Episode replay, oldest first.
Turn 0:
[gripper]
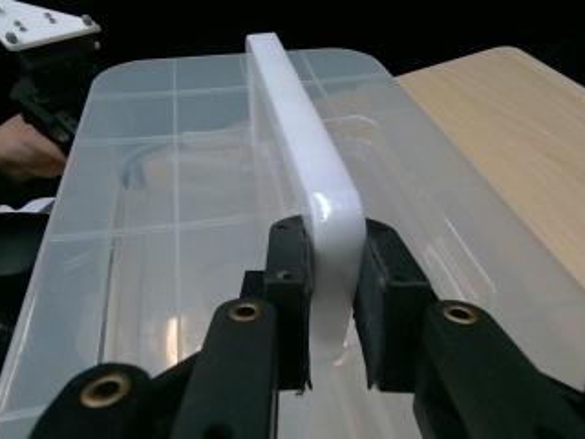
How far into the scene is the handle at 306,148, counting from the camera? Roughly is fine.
0.11 m
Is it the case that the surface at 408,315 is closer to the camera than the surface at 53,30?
yes
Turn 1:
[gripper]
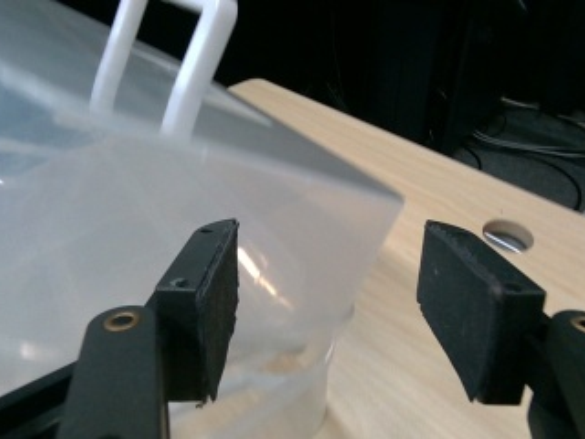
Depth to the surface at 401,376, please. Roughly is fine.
0.31 m
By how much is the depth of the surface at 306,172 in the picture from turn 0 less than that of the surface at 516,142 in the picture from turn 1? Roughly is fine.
1.60 m
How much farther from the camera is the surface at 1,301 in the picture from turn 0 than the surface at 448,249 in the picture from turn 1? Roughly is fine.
0.37 m
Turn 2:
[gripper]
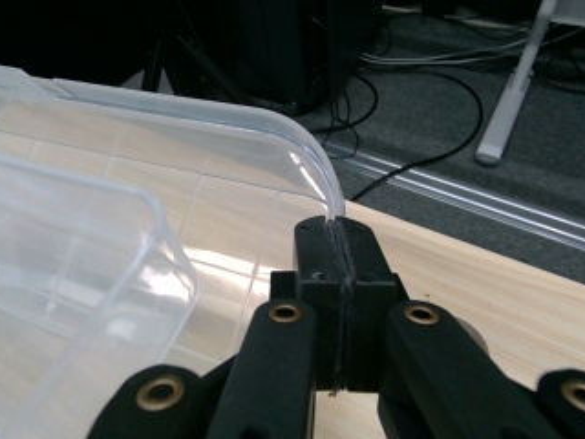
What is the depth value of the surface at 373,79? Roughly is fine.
1.50 m
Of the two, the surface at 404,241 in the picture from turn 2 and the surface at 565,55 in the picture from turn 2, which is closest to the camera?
the surface at 404,241 in the picture from turn 2
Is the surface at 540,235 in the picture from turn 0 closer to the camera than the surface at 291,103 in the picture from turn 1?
yes
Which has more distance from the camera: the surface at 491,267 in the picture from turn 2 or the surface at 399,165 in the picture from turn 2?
the surface at 399,165 in the picture from turn 2
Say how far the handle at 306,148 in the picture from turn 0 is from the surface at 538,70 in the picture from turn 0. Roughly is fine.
0.57 m
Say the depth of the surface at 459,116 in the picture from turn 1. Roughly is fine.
1.53 m
